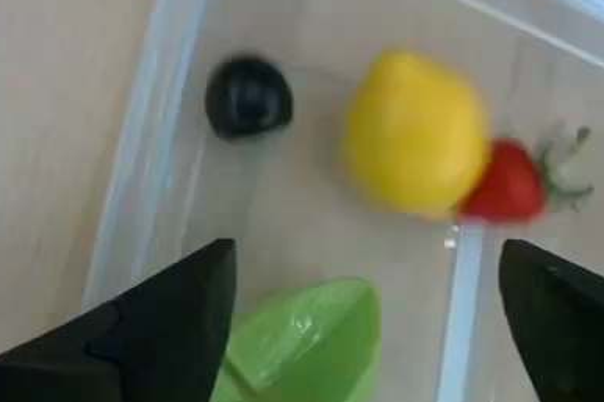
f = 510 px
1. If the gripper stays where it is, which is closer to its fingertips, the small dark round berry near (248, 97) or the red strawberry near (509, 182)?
small dark round berry
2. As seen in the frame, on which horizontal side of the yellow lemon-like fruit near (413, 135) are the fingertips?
left
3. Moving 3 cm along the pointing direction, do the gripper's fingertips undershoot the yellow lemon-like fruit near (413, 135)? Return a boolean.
True
